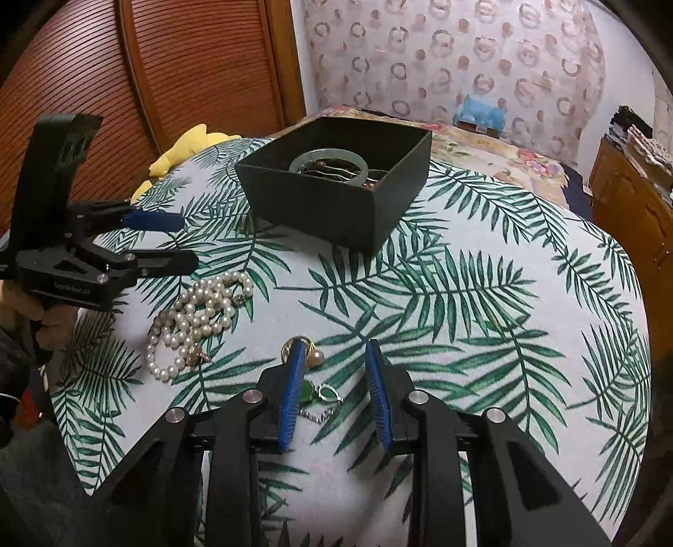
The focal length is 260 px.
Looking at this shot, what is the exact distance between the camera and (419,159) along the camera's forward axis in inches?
7.26

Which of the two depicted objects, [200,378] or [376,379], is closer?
[376,379]

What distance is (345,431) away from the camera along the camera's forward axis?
11.5 cm

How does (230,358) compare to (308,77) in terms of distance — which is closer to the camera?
(230,358)

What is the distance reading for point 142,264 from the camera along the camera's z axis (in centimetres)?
12.4

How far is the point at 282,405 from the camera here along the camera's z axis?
0.08 m

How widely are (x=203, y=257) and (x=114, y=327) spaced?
0.11 m

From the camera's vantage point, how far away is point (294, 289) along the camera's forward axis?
6.84 inches

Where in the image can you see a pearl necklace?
(197, 316)

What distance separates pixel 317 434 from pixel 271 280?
109 millimetres

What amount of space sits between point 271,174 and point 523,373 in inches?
8.35

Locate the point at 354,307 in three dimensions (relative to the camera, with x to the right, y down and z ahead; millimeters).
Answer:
(12, 14, 159)

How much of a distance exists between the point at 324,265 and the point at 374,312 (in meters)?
0.05

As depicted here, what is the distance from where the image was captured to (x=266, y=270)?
0.613 ft

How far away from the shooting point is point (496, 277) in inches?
6.26

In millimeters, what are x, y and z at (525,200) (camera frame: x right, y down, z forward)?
(202, -89, 210)

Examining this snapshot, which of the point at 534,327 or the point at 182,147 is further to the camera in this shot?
the point at 182,147

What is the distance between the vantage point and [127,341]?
0.16 metres
